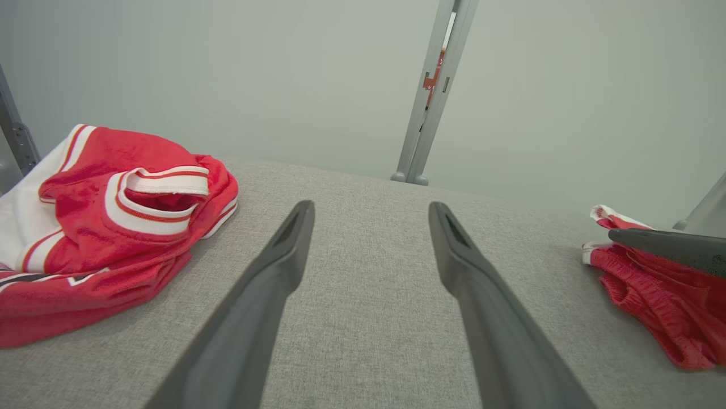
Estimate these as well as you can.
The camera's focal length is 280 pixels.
Question: What's nearer the camera in this picture, the point at x=191, y=24 or the point at x=212, y=107?
Answer: The point at x=191, y=24.

Question: What's nearer the camera in this picture, the point at x=245, y=214 or the point at x=586, y=195?
Answer: The point at x=245, y=214.

Question: What's nearer the camera in this picture, the point at x=564, y=330 or the point at x=158, y=63?
Answer: The point at x=564, y=330.

Question: Straight-line distance, the point at x=158, y=63 to the point at x=463, y=212?
Answer: Roughly 70.9 cm.

Question: how far is the point at x=586, y=195 from the point at x=245, y=214 in real life
Answer: Roughly 95.3 cm.

